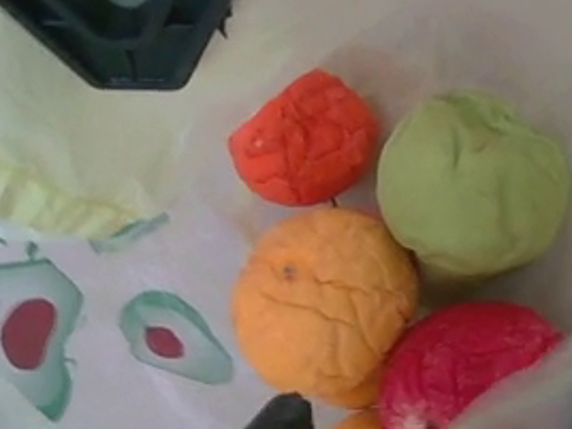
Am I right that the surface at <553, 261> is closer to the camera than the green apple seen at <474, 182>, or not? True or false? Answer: False.
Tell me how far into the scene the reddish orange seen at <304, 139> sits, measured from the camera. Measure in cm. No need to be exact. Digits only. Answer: 34
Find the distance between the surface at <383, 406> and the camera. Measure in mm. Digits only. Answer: 280
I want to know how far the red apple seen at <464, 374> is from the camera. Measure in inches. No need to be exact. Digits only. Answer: 10
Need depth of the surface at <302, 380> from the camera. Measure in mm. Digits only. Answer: 286
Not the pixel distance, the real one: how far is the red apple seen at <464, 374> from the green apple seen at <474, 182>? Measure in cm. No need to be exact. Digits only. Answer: 6
